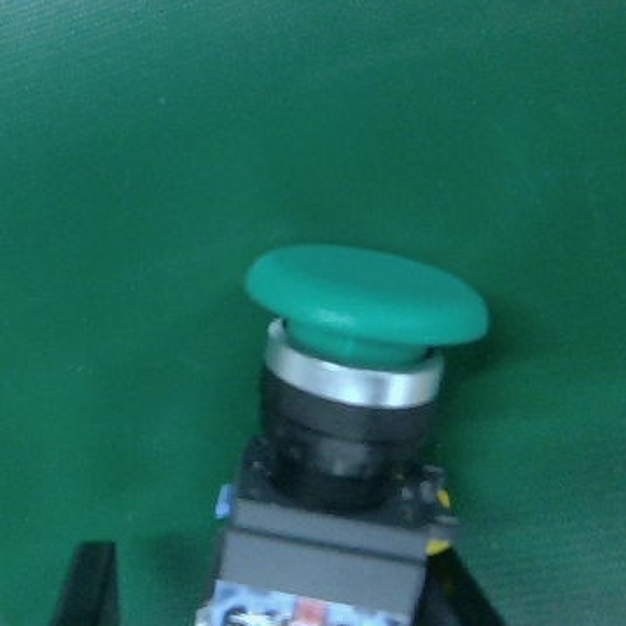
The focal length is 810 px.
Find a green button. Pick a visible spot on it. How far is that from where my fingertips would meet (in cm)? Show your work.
Where the fingertips would meet: pixel (259, 583), depth ≈ 16.0 cm
Green button: pixel (364, 308), depth ≈ 12.8 cm
Ahead = object depth - fingertip depth = 12.8 - 16.0 = -3.2 cm
Right of the fingertips ≈ 1.4 cm
Down from the fingertips ≈ -5.5 cm
Total distance = sqrt(ahead^2 + right^2 + down^2) = sqrt((-3.2)^2 + 1.4^2 + (-5.5)^2) = 6.5 cm
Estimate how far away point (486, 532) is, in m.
0.151
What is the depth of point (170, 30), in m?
0.142
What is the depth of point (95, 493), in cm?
16.2
